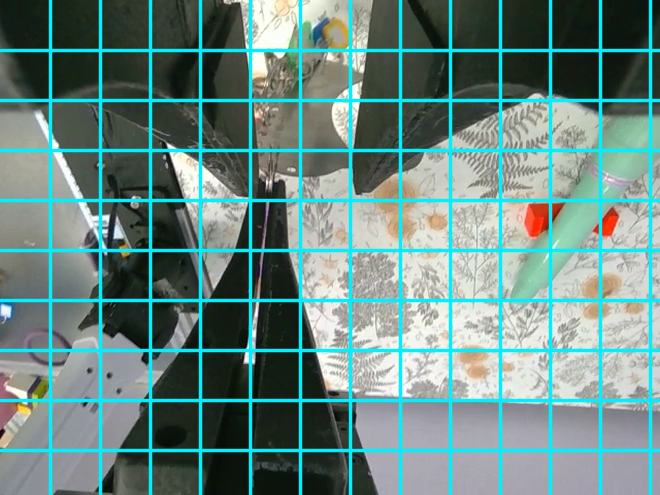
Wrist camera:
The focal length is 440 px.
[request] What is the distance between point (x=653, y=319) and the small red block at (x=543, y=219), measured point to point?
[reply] 22.9 centimetres
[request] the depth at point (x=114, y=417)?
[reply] 72.8 centimetres
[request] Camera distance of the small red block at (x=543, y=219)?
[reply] 45.0 centimetres
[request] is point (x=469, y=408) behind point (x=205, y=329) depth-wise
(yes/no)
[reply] Yes
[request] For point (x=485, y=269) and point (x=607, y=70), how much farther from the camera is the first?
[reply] 48.9 centimetres
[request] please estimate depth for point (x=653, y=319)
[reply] 54.8 centimetres
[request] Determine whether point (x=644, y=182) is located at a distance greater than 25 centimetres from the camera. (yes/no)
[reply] Yes
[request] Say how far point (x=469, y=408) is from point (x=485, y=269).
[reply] 29.4 centimetres
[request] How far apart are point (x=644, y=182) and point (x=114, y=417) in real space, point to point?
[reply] 80.4 centimetres
